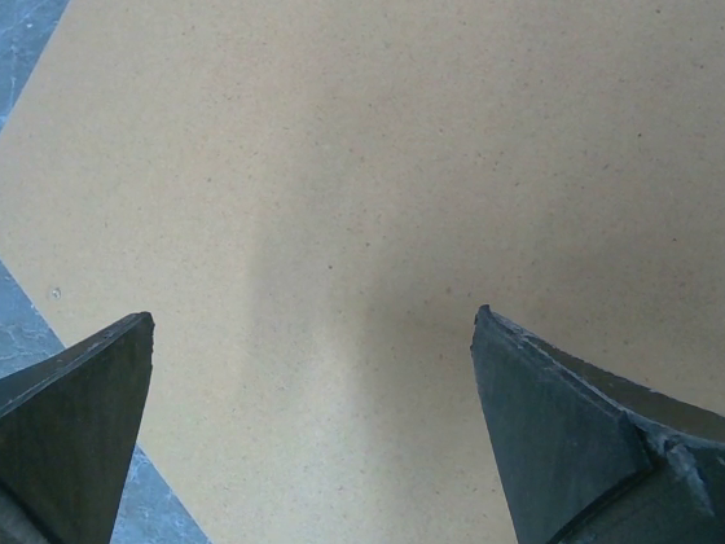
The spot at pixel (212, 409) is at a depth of 8.4 inches.
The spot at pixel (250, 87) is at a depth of 8.3 inches.
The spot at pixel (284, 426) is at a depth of 7.9 inches.
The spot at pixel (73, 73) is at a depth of 9.8 inches.
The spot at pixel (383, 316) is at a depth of 7.4 inches.
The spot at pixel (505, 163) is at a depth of 6.9 inches.
